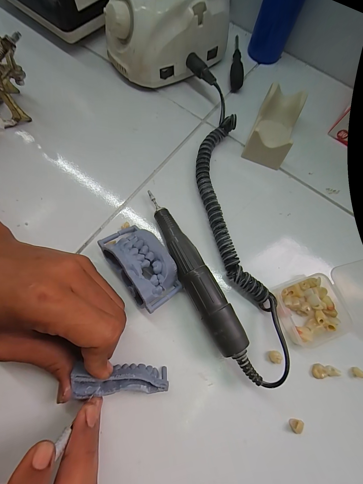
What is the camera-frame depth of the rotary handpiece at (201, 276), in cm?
19.3
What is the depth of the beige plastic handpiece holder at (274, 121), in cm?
24.5
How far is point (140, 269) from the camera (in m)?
0.176
